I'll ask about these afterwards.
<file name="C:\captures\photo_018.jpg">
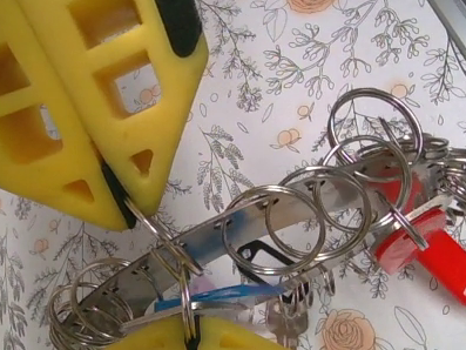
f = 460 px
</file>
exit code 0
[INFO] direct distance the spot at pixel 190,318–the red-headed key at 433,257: 6.6 inches.
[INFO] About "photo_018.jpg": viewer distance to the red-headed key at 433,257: 8.7 inches.
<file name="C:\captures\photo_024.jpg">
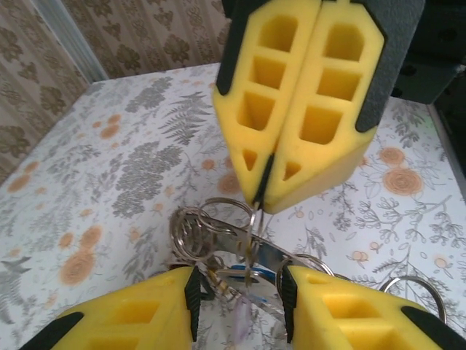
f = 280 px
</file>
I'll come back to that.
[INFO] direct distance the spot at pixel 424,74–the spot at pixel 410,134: 11.3 inches.
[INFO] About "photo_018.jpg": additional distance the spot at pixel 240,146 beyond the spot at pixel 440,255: 3.1 inches.
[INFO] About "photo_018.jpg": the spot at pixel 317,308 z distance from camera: 10.0 inches.
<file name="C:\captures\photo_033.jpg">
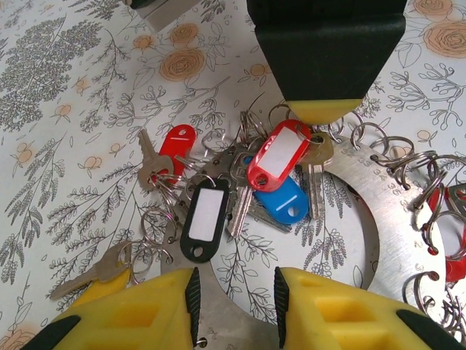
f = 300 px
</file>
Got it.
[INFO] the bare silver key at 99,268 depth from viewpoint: 6.6 inches.
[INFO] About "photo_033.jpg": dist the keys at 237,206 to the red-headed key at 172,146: 2.5 inches.
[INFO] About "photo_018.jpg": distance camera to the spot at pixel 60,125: 3.0 inches.
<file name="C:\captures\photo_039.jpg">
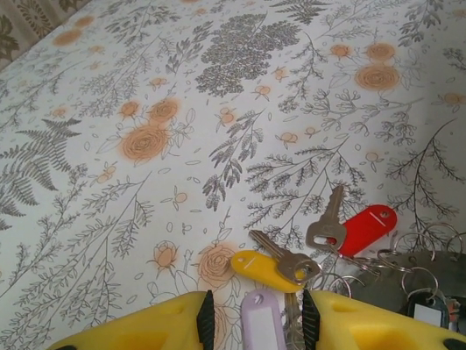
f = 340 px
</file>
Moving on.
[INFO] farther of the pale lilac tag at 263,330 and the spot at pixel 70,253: The spot at pixel 70,253.
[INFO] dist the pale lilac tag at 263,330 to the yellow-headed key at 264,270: 1.3 inches.
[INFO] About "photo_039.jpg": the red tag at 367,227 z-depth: 8.4 inches.
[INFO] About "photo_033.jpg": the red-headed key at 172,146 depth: 7.9 inches.
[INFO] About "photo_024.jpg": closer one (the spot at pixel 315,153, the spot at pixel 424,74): The spot at pixel 315,153.
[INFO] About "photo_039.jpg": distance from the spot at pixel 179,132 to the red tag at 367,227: 7.2 inches.
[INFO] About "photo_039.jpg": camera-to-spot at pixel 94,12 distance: 20.2 inches.
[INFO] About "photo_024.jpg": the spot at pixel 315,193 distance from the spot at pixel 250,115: 1.3 inches.
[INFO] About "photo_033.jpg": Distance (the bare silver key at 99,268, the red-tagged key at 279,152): 4.8 inches.
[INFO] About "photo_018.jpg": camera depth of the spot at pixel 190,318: 3.4 inches.
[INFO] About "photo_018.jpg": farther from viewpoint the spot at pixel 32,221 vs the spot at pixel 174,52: The spot at pixel 32,221.
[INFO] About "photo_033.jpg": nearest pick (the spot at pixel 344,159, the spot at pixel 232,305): The spot at pixel 232,305.
